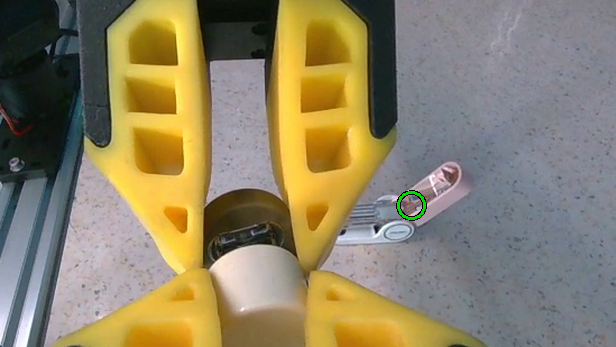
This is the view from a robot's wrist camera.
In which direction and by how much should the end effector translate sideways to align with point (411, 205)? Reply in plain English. It comes to 113 mm right.
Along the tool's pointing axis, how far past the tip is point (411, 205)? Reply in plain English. 205 mm.
